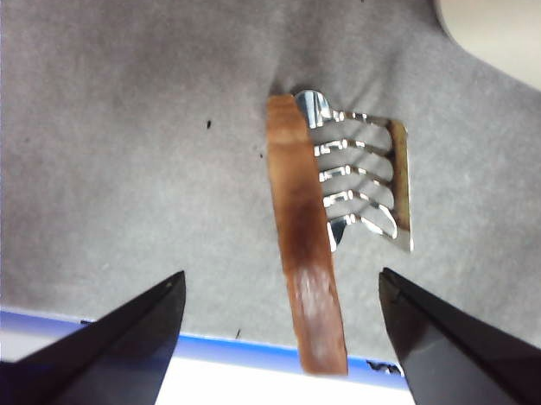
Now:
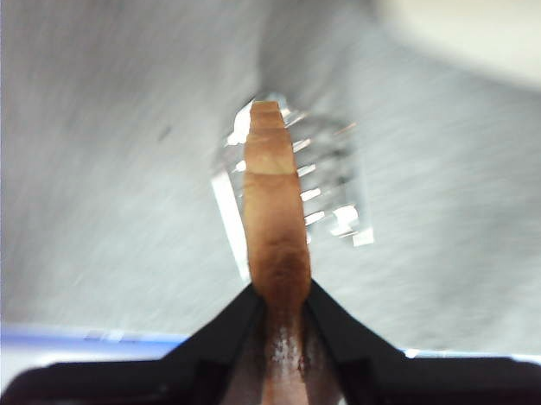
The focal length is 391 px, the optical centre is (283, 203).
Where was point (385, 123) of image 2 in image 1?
[432, 130]
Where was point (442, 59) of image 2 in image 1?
[496, 69]
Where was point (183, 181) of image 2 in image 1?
[223, 174]
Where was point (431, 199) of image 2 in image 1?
[470, 213]
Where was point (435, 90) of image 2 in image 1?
[486, 100]
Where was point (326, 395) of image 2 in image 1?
on the gripper
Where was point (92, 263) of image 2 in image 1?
[122, 251]
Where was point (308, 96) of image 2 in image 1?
[358, 96]
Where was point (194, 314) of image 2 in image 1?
[218, 313]
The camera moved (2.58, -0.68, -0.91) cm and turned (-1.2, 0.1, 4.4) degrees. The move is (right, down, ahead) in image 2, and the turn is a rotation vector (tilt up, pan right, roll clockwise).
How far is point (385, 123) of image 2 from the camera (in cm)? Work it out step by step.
Match in image 1: (432, 130)
Lens distortion: small
Corrected for the turn = (432, 130) rotated by (1.2, -0.1, -4.4) degrees = (426, 110)
Disparity in x = 426 - 385 = 41 px
Pixels from centre = 426 - 283 = 143 px
Depth = (focal length · move right - pixels from centre · move ahead) / disparity = (391 · 2.58 - 143 · (-0.91)) / 41 = (1008.78 - (-130.13)) / 41 = 1138.91 / 41 = 27.8 cm
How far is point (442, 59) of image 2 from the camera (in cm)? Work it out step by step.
Match in image 1: (496, 69)
Lens distortion: small
Corrected for the turn = (496, 69) rotated by (1.2, -0.1, -4.4) degrees = (485, 44)
Disparity in x = 485 - 442 = 43 px
Pixels from centre = 485 - 283 = 202 px
Depth = (focal length · move right - pixels from centre · move ahead) / disparity = (391 · 2.58 - 202 · (-0.91)) / 43 = (1008.78 - (-183.82)) / 43 = 1192.6 / 43 = 27.7 cm
